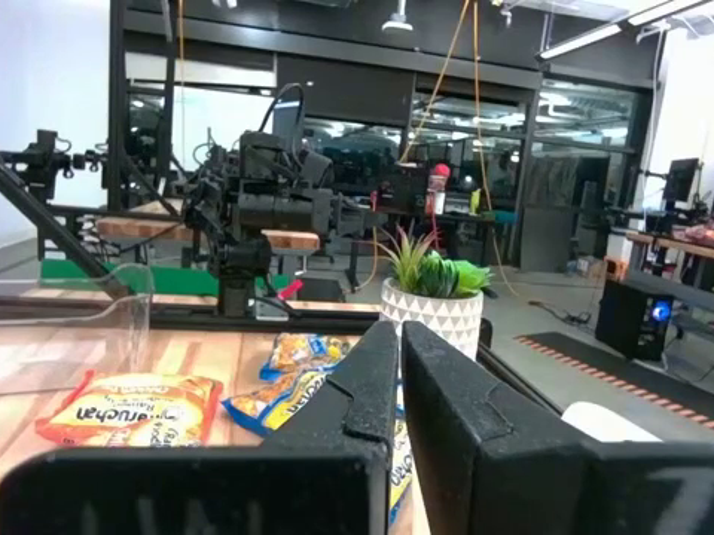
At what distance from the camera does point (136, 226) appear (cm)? Approximately 167.9 centimetres.
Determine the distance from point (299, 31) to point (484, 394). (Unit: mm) Around 5083 millimetres, point to point.
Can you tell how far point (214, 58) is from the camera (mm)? That's 4642 millimetres.
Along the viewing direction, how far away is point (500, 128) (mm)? Point (500, 128) sits about 5011 millimetres away.
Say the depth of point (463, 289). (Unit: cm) Close to 59.4 centimetres.
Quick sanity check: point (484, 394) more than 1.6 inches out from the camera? Yep.
